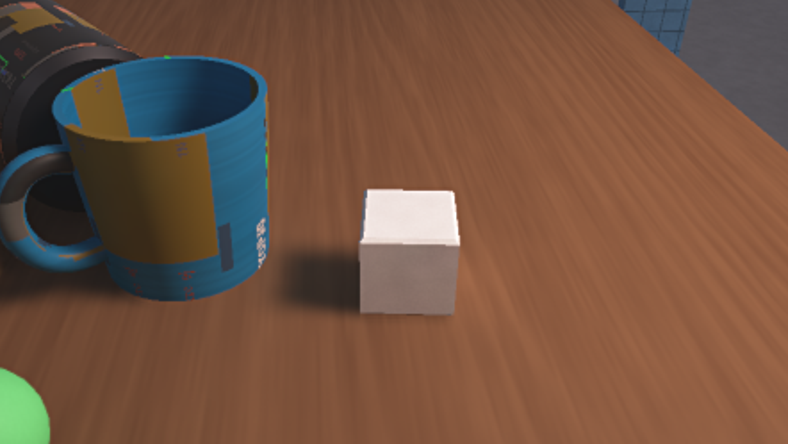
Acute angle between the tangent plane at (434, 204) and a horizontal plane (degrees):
0
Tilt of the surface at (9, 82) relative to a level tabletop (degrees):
44
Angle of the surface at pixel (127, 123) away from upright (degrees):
4
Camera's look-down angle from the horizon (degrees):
34
